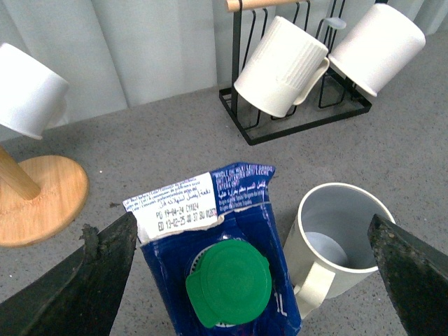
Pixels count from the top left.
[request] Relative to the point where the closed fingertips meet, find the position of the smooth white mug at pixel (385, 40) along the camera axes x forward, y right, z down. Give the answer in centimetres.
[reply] (24.6, 19.3, -18.4)
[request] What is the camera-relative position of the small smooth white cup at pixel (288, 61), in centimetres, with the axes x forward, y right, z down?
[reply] (31.9, 7.5, -12.7)
